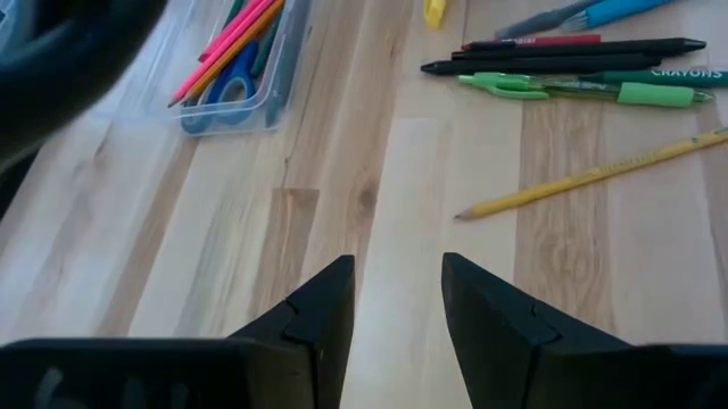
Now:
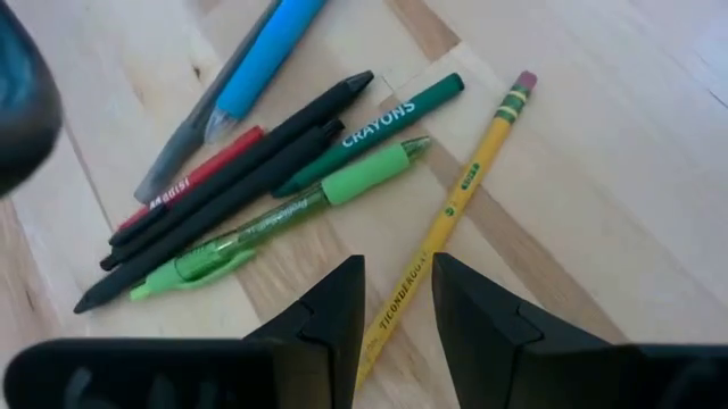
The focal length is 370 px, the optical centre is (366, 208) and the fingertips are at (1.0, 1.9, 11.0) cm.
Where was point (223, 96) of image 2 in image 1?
[593, 7]
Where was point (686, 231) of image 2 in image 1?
out of view
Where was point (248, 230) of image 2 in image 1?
[554, 82]
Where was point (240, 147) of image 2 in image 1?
[579, 40]
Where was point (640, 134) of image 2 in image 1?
out of view
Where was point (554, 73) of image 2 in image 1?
out of view
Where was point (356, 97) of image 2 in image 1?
[681, 54]
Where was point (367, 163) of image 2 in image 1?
[663, 89]
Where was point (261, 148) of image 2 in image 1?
[593, 47]
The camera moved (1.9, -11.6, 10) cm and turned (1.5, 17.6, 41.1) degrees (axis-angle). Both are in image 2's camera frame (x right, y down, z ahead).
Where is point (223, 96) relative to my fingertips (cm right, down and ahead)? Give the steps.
In image 1: (593, 7)
Lens distortion: small
Corrected for the turn = (593, 7) rotated by (-1.5, -17.6, -41.1) degrees = (303, -22)
Parallax in y = -22 - 96 = -118 px
Pixels from centre = -22 - 208 = -230 px
Depth = (focal length * move down - pixels from centre * move ahead) / parallax = (370 * (-11.6) - (-230) * 10) / (-118) = (-4292 - (-2300)) / (-118) = -1992 / (-118) = 16.9 cm
Right of the camera = (x - centre x) * depth / focal length = (223 - 366) * 16.9 / 370 = -6.5 cm
Down from the camera = (y - centre y) * depth / focal length = (96 - 208) * 16.9 / 370 = -5.1 cm
Offset = (right, down, depth) - fingertips = (-6.5, -5.1, 16.9) - (1.0, 1.9, 11.0) = (-7.5, -7.0, 5.9) cm
If I closed now, would that point be between the fingertips? no
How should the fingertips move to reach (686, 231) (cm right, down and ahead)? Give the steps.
In image 1: out of view, so can't triangulate
Depth by eye ≈ 12.0 cm
Right of the camera = (x - centre x) * depth / focal length = (686 - 366) * 12.0 / 370 = 10.4 cm
Down from the camera = (y - centre y) * depth / focal length = (231 - 208) * 12.0 / 370 = 0.7 cm
Offset = (right, down, depth) - fingertips = (10.4, 0.7, 12.0) - (1.0, 1.9, 11.0) = (9.4, -1.2, 1.0) cm
If I closed now, would that point be between the fingertips? no
